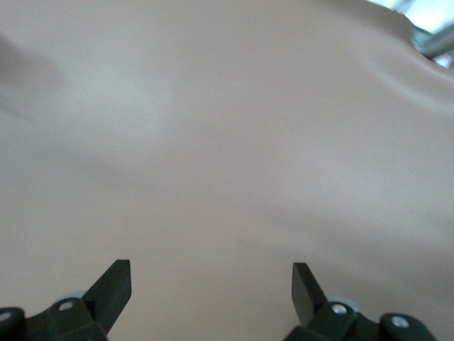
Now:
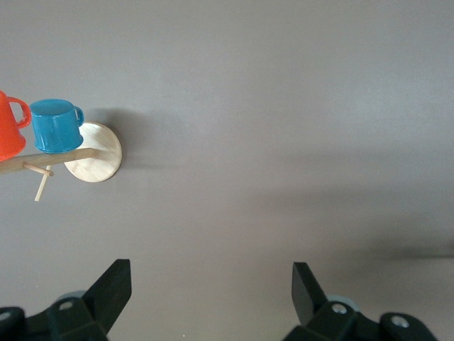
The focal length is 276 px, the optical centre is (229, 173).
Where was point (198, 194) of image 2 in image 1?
[47, 160]
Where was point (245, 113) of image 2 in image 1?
[129, 96]
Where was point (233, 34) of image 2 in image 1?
[149, 11]
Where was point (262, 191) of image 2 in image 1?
[115, 185]
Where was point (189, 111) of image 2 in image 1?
[72, 69]
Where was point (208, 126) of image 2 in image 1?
[85, 93]
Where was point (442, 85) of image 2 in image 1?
[335, 154]
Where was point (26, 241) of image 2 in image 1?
out of view
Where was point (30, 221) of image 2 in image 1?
out of view
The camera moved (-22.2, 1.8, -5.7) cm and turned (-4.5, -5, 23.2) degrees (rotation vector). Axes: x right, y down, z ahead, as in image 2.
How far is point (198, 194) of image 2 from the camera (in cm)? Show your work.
Same point in image 1: (47, 160)
Lens distortion: small
Corrected for the turn = (47, 160) rotated by (4.5, 5, -23.2) degrees = (84, 204)
Disparity in x = 84 - 198 = -114 px
Pixels from centre = 84 - 229 = -145 px
Depth = (focal length · move right - pixels from centre · move ahead) / disparity = (276 · (-22.2) - (-145) · (-5.7)) / (-114) = (-6127.2 - 826.5) / (-114) = -6953.7 / (-114) = 61.0 cm
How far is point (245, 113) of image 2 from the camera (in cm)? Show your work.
Same point in image 1: (129, 96)
Lens distortion: small
Corrected for the turn = (129, 96) rotated by (4.5, 5, -23.2) degrees = (127, 116)
Disparity in x = 127 - 245 = -118 px
Pixels from centre = 127 - 229 = -102 px
Depth = (focal length · move right - pixels from centre · move ahead) / disparity = (276 · (-22.2) - (-102) · (-5.7)) / (-118) = (-6127.2 - 581.4) / (-118) = -6708.6 / (-118) = 56.9 cm
